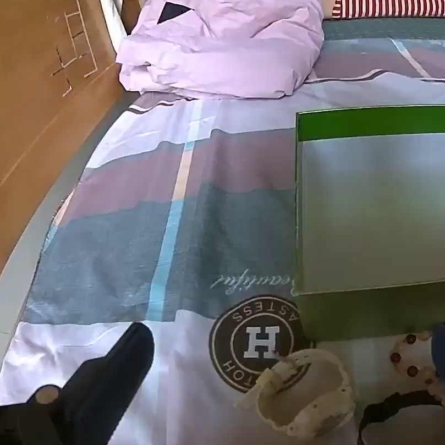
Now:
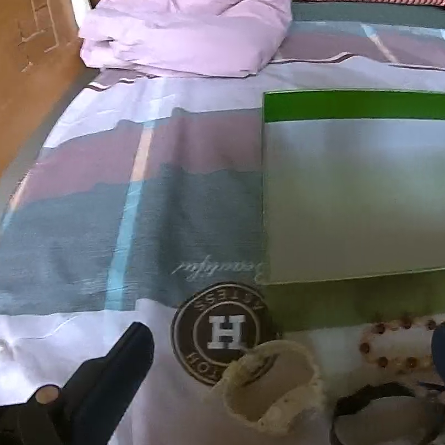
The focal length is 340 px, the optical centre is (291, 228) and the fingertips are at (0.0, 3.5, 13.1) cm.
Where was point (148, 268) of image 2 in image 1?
[189, 281]
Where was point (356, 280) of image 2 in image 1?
[384, 290]
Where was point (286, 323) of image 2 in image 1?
[319, 334]
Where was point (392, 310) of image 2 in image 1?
[423, 321]
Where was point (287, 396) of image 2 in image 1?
[316, 402]
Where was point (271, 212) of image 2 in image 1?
[304, 227]
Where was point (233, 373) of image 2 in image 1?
[266, 380]
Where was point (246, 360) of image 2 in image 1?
[279, 368]
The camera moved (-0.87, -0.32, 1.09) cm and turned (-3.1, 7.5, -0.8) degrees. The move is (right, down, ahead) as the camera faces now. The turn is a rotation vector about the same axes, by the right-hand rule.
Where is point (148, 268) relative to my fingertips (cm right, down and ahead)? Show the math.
Match in image 1: (189, 281)
Lens distortion: too large to triangulate
Depth by eye ≈ 26.0 cm
Right of the camera ≈ -11.7 cm
Down from the camera ≈ 3.3 cm
Offset = (right, down, depth) − fingertips = (-11.7, 3.3, 26.0) − (0.0, 3.5, 13.1) = (-11.7, -0.2, 12.9) cm
Would the fingertips close on that exact spot? no
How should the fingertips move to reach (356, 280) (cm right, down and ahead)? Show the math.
Match in image 1: (384, 290)
Lens distortion: too large to triangulate
Depth by eye ≈ 19.3 cm
Right of the camera = (x − centre x) × depth / focal length = (356 − 291) × 19.3 / 340 = 3.7 cm
Down from the camera = (y − centre y) × depth / focal length = (280 − 228) × 19.3 / 340 = 3.0 cm
Offset = (right, down, depth) − fingertips = (3.7, 3.0, 19.3) − (0.0, 3.5, 13.1) = (3.7, -0.5, 6.2) cm
Would the fingertips close on that exact spot? no
